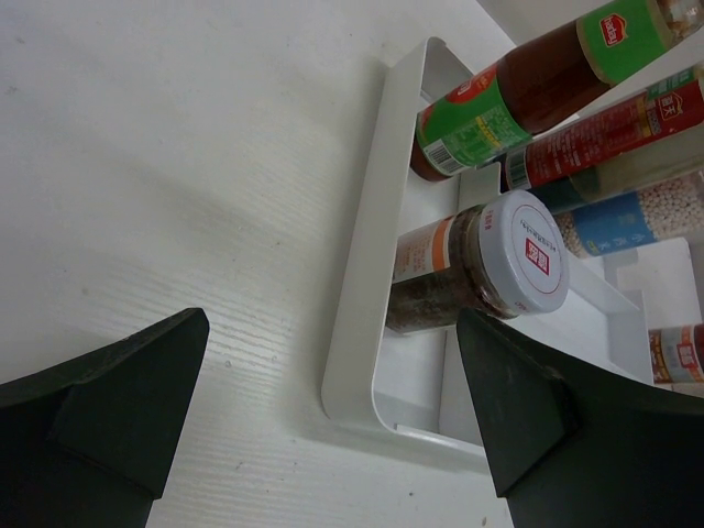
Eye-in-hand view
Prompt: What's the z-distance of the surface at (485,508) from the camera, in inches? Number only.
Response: 11.2

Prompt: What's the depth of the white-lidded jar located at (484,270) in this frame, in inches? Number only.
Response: 7.7

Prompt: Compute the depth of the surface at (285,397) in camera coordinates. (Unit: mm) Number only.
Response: 214

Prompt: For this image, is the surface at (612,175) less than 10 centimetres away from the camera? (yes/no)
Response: no

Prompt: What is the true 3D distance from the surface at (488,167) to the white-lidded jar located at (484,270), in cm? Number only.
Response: 16.1

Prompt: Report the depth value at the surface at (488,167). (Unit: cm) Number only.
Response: 32.9

